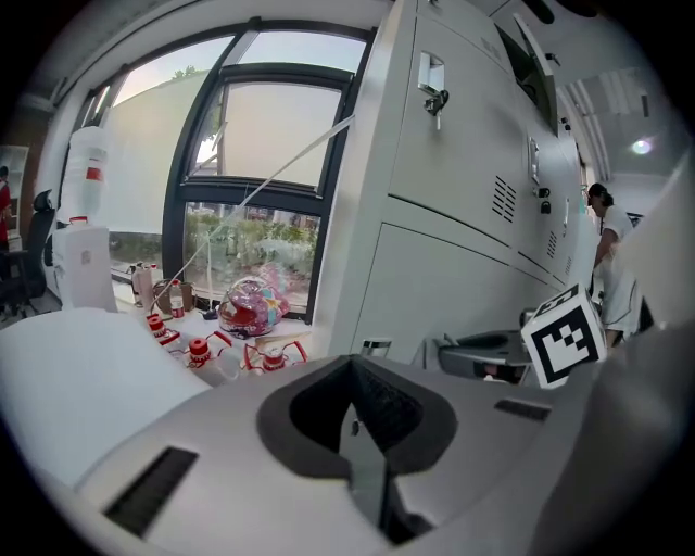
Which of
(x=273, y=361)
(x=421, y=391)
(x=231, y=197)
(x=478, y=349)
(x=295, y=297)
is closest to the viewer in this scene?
(x=421, y=391)

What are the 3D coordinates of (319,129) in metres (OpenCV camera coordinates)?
(-0.163, -0.858, 0.755)

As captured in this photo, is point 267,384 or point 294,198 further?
point 294,198

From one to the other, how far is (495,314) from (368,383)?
0.319m

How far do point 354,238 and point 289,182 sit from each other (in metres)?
0.785

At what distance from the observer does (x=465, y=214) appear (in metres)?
0.186

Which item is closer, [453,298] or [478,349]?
[478,349]

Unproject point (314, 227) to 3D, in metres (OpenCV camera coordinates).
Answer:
(-0.197, -0.292, 0.931)

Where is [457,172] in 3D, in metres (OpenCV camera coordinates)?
(0.144, -0.138, 0.169)

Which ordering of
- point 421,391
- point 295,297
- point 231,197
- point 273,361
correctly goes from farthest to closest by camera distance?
point 295,297 > point 231,197 > point 273,361 > point 421,391

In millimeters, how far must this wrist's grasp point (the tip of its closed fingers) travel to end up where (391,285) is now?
102

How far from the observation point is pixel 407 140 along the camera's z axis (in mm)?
151

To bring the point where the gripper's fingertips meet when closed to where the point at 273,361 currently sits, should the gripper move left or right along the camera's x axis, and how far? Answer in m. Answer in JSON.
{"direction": "left", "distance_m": 0.247}

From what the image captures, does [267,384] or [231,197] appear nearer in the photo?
[267,384]

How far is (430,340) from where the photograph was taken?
22.4cm

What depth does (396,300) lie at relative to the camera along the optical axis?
19.8cm

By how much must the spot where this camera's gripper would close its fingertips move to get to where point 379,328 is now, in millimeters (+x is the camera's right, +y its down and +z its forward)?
(33, 14, 94)

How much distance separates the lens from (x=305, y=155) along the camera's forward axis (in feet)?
2.406

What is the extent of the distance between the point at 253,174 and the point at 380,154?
37.81 inches

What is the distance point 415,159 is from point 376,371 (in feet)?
0.700

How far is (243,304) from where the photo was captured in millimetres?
641

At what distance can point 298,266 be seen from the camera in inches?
40.41

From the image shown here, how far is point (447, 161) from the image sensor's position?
0.537ft

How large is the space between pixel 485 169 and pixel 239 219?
44.05 inches

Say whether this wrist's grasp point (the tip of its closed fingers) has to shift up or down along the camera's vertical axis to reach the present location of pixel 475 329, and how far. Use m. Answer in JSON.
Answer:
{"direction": "down", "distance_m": 0.042}

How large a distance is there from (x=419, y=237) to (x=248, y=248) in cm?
105.3

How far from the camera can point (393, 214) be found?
170 mm
